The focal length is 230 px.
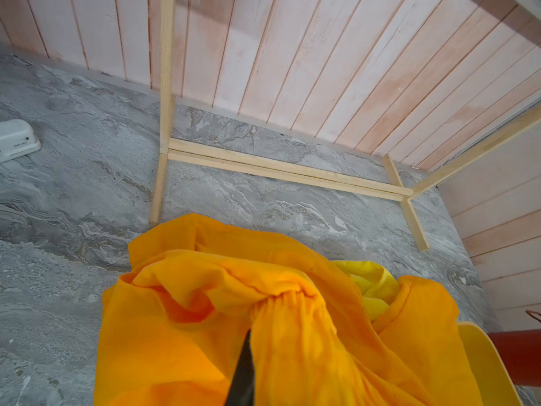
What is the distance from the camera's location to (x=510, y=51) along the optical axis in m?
0.502

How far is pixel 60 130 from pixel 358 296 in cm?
49.5

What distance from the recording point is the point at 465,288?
55.7 cm

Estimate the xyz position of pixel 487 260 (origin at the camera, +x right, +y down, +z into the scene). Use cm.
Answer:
(59.8, 14.9, 65.0)

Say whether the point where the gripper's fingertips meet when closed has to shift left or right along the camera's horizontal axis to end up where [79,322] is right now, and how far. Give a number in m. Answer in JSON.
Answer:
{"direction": "left", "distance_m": 0.223}

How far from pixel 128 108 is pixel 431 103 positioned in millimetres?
690

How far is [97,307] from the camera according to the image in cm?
26.9

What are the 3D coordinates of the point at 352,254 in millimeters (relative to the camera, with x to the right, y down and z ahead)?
(164, 99, 465)

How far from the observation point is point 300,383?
0.246 feet

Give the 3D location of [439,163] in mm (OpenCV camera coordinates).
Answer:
(550, -118, 766)

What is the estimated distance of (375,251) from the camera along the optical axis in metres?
0.495

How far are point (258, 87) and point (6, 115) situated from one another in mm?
425

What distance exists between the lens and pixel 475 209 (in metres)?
0.689

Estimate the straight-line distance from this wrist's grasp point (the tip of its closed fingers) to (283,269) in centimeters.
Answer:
2.7

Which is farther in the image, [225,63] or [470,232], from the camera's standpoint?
[470,232]

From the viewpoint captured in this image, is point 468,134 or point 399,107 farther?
point 468,134

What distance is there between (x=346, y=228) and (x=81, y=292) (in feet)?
1.495

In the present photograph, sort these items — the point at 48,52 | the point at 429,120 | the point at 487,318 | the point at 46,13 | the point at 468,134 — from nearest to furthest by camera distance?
1. the point at 46,13
2. the point at 48,52
3. the point at 487,318
4. the point at 429,120
5. the point at 468,134

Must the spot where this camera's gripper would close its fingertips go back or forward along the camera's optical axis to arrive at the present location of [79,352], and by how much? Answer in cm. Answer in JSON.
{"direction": "forward", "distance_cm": 15.1}

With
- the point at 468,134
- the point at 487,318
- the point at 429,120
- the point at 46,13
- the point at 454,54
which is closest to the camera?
the point at 46,13

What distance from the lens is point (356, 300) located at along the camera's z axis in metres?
0.261

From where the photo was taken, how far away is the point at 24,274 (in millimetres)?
257

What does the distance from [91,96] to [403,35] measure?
59.9cm

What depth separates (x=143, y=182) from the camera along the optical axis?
1.199 ft

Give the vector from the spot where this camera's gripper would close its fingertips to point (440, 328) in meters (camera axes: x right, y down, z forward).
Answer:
(0.216, 0.094, 0.195)

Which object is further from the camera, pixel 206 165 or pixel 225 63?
pixel 225 63

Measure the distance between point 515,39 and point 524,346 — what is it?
56.6 centimetres
